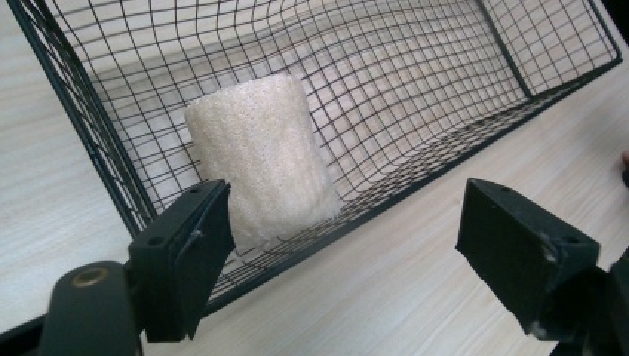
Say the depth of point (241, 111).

about 15.0 cm

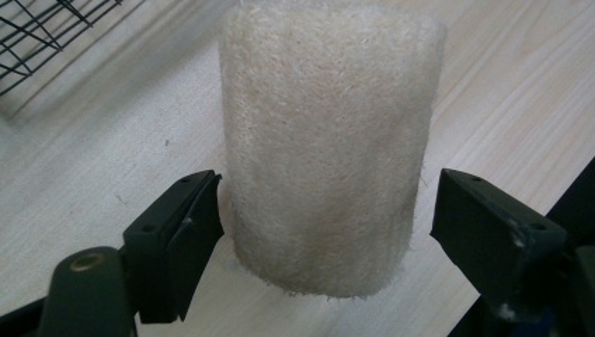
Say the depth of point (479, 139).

about 15.1 cm

